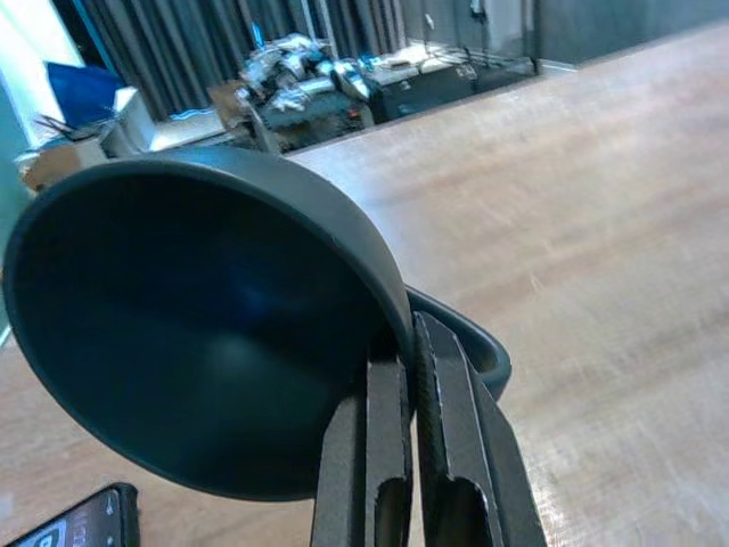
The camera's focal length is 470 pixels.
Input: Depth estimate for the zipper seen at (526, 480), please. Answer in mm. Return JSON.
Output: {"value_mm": null}
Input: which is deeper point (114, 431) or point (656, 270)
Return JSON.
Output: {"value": "point (656, 270)"}
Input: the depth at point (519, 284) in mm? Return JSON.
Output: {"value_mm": 277}
